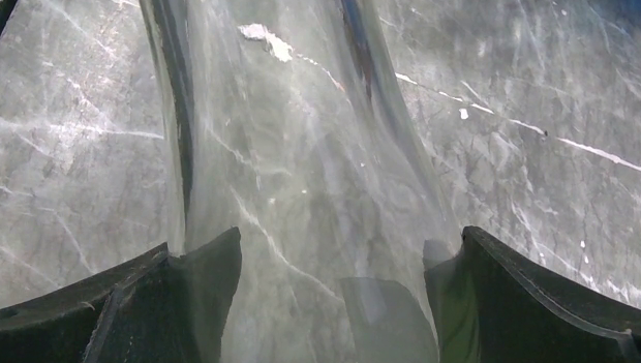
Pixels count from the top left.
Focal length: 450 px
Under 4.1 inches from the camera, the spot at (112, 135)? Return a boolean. false
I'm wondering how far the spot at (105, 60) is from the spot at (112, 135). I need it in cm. approx. 4.1 centimetres
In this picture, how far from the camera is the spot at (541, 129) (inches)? approx. 11.8 inches
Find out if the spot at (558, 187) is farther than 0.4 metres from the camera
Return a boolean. false
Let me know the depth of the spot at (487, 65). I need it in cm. approx. 29.8 centimetres
